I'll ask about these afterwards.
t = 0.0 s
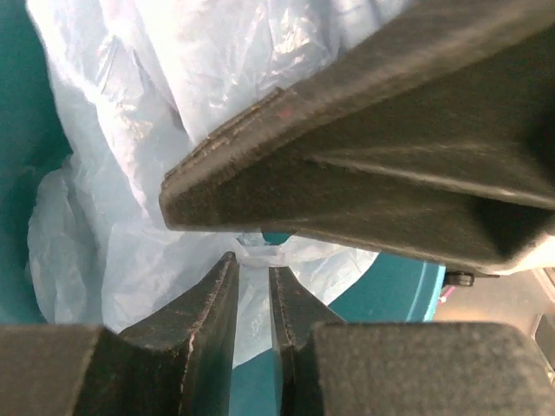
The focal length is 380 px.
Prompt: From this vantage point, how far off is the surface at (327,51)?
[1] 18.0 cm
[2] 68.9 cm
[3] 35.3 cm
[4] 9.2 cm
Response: 4

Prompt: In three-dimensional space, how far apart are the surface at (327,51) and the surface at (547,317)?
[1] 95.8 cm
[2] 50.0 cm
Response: 1

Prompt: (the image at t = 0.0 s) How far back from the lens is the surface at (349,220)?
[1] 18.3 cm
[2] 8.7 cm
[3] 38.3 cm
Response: 2

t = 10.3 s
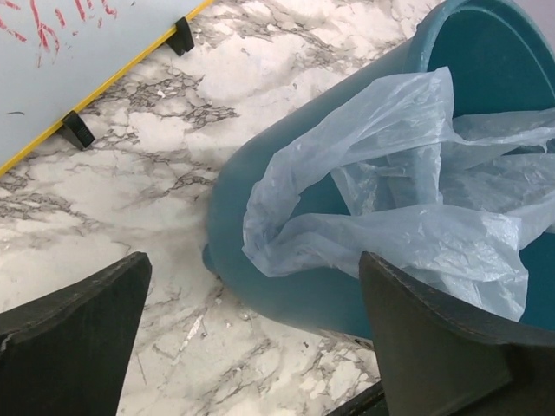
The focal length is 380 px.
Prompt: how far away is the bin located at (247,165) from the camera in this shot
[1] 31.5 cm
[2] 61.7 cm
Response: 1

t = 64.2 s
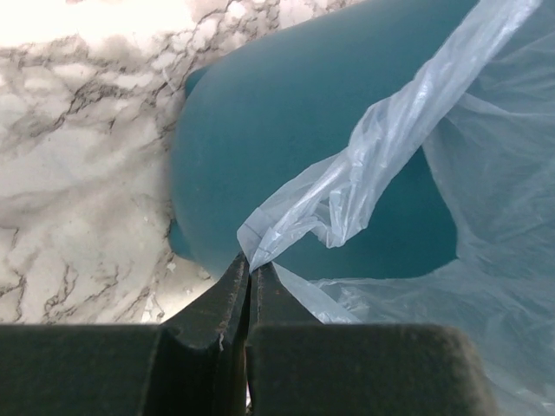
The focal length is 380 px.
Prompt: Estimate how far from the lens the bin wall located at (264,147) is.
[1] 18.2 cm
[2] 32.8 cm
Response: 1

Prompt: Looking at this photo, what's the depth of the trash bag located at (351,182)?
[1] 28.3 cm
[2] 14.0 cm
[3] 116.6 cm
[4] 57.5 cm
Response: 2

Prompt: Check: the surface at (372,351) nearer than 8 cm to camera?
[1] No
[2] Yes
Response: 2

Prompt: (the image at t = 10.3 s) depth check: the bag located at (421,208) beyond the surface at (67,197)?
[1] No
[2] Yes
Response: 1

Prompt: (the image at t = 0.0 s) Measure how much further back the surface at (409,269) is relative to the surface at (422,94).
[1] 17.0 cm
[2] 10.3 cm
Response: 1

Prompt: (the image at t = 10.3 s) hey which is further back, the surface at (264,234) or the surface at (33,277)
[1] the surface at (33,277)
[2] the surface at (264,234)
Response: 1

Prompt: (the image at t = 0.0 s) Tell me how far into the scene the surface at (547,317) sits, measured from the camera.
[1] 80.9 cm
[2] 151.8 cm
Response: 1

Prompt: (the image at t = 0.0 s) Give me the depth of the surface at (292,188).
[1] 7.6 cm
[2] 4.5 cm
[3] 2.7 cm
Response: 1

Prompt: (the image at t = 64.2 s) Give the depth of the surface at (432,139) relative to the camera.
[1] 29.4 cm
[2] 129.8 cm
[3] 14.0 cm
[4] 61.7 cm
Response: 3

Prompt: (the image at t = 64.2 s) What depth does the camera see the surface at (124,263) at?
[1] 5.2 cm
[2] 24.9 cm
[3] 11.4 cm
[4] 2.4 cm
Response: 2

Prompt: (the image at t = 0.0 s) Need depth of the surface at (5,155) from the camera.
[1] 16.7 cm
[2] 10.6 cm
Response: 1

